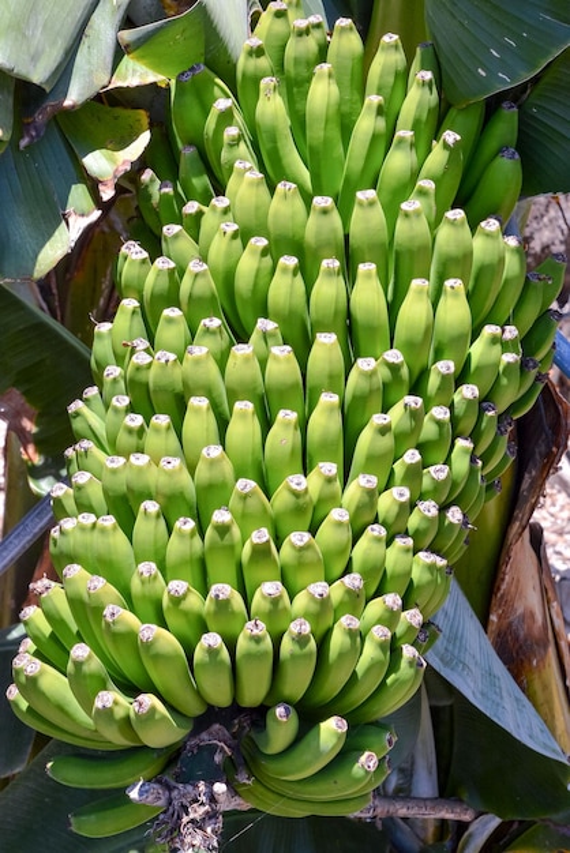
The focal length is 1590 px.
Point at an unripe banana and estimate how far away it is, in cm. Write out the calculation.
Pixel: (325, 130)
Edges: (326, 195), (329, 45)
Apparent size = √((329 − 326)² + (195 − 45)²) = 150 px
Physical size ≈ 14.0 cm
Distance = focal length × physical size / apparent size = 1590 × 14.0 / 150 = 148.4 cm
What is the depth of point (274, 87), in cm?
148.4
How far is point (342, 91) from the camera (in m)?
1.503
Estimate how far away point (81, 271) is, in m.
1.995
